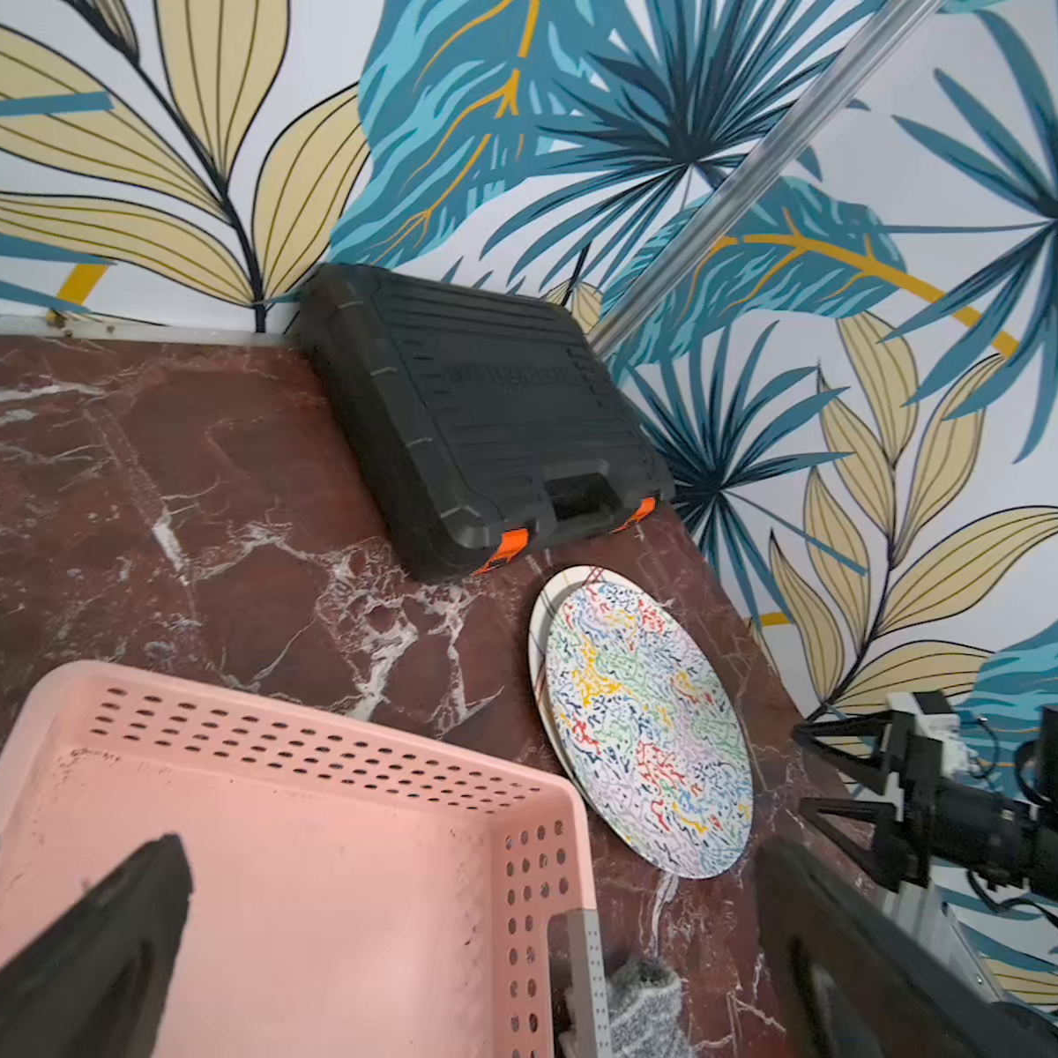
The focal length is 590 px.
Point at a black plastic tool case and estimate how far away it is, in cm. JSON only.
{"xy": [489, 424], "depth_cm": 52.3}
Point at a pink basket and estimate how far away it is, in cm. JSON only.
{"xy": [390, 857], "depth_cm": 36.5}
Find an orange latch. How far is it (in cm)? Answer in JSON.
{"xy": [512, 541], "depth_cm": 48.7}
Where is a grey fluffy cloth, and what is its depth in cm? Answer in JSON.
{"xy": [654, 979], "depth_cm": 40.5}
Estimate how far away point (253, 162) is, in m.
0.422
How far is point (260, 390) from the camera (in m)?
0.496
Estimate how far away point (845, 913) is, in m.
0.075
